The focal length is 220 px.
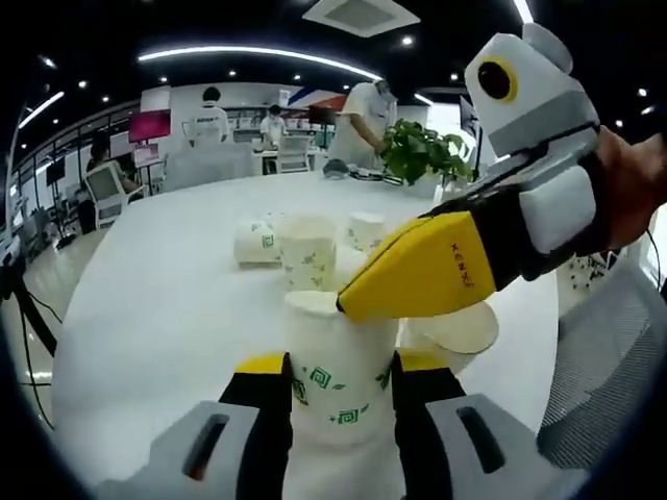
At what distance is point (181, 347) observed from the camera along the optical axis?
0.552 ft

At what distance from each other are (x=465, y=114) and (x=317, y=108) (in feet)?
9.909

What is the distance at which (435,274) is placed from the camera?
0.059m

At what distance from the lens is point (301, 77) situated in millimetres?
4260

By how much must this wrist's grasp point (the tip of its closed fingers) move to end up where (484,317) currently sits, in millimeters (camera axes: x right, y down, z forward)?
(107, -3, 3)

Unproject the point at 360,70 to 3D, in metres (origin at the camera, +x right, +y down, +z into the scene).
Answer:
(0.460, -3.779, 3.482)

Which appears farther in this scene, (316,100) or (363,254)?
(316,100)

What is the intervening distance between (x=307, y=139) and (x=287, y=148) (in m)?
0.358

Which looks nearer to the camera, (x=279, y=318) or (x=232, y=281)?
(x=279, y=318)

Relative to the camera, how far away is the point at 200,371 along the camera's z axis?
0.151 metres

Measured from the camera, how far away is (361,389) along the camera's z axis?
0.083 metres

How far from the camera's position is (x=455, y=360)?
0.107 m

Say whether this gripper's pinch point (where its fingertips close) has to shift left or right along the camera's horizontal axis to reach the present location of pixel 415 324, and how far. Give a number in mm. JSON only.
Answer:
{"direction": "right", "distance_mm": 50}

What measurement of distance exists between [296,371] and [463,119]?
91.47 inches

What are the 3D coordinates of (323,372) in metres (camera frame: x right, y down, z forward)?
(-0.006, 0.052, 0.083)

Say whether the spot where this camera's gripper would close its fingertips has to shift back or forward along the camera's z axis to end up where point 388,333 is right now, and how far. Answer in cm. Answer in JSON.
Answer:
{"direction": "back", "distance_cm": 3.3}

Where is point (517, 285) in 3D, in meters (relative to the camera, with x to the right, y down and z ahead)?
(0.328, 0.066, 0.301)

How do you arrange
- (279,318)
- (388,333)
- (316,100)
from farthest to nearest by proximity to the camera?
1. (316,100)
2. (279,318)
3. (388,333)

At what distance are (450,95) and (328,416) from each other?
644.2 cm

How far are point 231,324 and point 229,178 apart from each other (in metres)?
0.917

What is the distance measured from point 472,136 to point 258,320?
2.466 meters

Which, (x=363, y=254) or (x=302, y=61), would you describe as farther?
(x=302, y=61)

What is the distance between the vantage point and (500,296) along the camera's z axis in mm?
277

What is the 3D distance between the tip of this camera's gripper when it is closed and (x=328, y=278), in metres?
0.140

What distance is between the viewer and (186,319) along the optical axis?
20.3 cm

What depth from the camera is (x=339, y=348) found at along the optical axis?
0.084 m

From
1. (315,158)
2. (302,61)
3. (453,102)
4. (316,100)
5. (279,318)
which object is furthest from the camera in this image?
(316,100)
